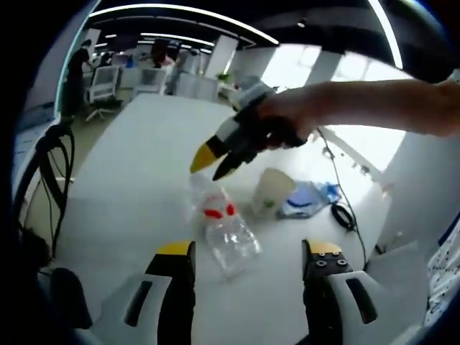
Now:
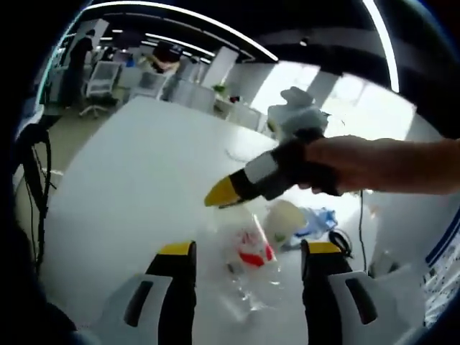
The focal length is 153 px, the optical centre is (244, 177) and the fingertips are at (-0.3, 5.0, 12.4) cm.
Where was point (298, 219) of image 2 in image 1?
[288, 185]
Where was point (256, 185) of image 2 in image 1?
[227, 145]
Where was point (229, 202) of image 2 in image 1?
[210, 165]
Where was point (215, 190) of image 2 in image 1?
[197, 158]
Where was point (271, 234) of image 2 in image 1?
[260, 202]
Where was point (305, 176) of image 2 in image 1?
[266, 131]
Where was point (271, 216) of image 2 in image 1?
[261, 185]
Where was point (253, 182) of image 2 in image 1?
[224, 142]
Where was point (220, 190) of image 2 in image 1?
[201, 157]
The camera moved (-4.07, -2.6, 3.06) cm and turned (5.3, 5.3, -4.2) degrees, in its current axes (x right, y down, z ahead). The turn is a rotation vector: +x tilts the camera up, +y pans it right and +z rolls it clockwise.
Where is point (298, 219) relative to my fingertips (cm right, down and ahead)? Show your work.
Same point in image 1: (288, 185)
Lens distortion: too large to triangulate
Depth ≈ 23.6 cm
Right of the camera ≈ 9.0 cm
Down from the camera ≈ 7.0 cm
From the fingertips = (right, down, depth) − fingertips = (9.0, 7.0, 23.6) − (-0.3, 5.0, 12.4) = (9.3, 2.0, 11.2) cm
Between the fingers? no
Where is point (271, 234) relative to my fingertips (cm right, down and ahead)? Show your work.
Same point in image 1: (260, 202)
Lens distortion: small
Corrected for the turn = (260, 202) rotated by (-5.3, -5.3, 4.2) degrees = (244, 217)
Disparity in x = 244 − 271 = -27 px
Pixels from centre = 244 − 244 = 0 px
Depth = (focal length × move right − pixels from centre × move ahead) / disparity = (153 × (-4.07) − 0 × 3.06) / (-27) = (-622.71 − 0) / (-27) = -622.71 / (-27) = 23.1 cm
Right of the camera ≈ 4.3 cm
Down from the camera ≈ 9.2 cm
From the fingertips = (right, down, depth) − fingertips = (4.3, 9.2, 23.1) − (-0.3, 5.0, 12.4) = (4.6, 4.2, 10.7) cm
Between the fingers? no
